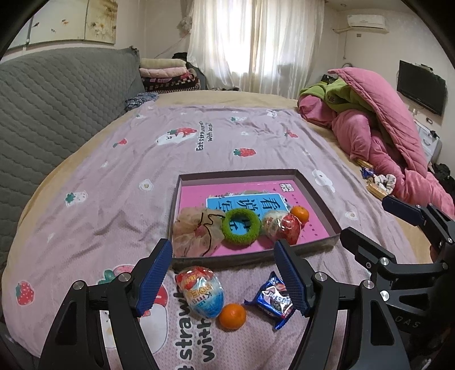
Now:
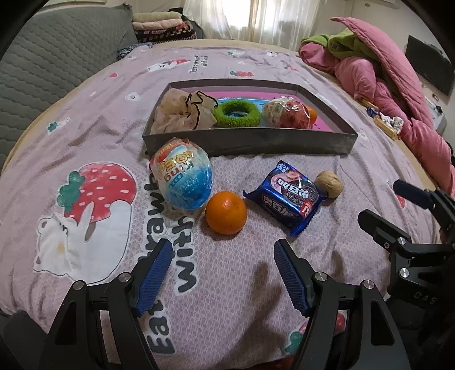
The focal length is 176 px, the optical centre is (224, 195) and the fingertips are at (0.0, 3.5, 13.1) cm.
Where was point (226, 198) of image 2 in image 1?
[233, 309]
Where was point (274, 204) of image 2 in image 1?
[265, 309]
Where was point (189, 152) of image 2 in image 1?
[207, 284]
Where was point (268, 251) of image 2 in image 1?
[259, 338]
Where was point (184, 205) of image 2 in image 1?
[206, 316]
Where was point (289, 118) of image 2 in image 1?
[283, 235]
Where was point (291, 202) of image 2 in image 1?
[276, 309]
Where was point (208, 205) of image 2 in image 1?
[221, 313]
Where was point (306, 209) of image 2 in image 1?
[287, 312]
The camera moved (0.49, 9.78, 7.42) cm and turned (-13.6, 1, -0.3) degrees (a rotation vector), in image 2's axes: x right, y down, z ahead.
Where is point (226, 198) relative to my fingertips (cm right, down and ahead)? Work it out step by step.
Match in image 1: (233, 309)
Lens distortion: too large to triangulate
Depth by eye ≈ 14.8 cm
Right of the camera = (x − centre x) × depth / focal length = (226 − 224) × 14.8 / 176 = 0.2 cm
Down from the camera = (y − centre y) × depth / focal length = (198 − 195) × 14.8 / 176 = 0.3 cm
Offset = (right, down, depth) − fingertips = (0.2, 0.3, 14.8) − (0.0, 3.5, 13.1) = (0.2, -3.2, 1.7) cm
Is that point where the fingertips would close? no
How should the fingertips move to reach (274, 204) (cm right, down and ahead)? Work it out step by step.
Match in image 1: (265, 309)
Lens distortion: too large to triangulate
Depth by eye ≈ 15.6 cm
Right of the camera ≈ 4.6 cm
Down from the camera ≈ 0.8 cm
Offset = (right, down, depth) − fingertips = (4.6, 0.8, 15.6) − (0.0, 3.5, 13.1) = (4.6, -2.7, 2.5) cm
Is that point where the fingertips would close? no
